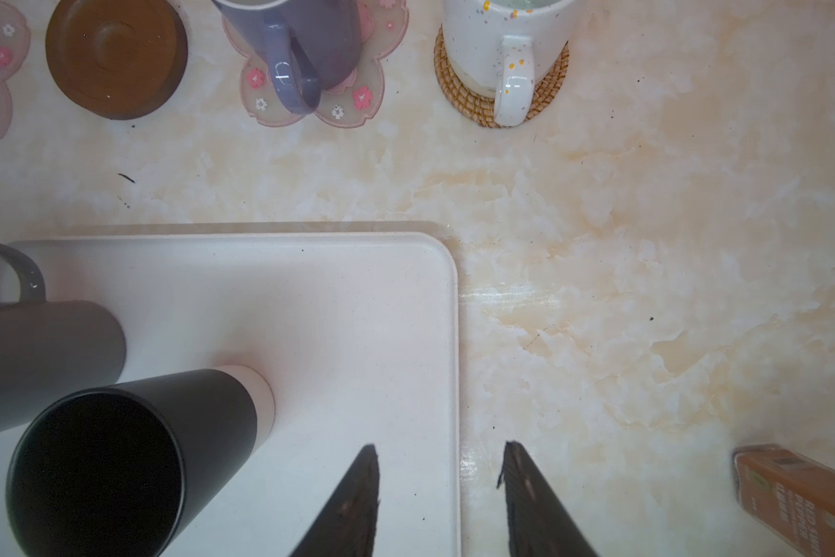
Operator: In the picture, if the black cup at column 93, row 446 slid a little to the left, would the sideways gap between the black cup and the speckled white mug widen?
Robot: Yes.
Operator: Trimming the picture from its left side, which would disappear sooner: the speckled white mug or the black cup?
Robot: The black cup.
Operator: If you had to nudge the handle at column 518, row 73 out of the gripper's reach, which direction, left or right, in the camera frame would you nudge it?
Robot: Right.
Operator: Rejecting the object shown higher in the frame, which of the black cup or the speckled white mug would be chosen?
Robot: The black cup.
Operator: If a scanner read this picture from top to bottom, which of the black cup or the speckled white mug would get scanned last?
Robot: The black cup.
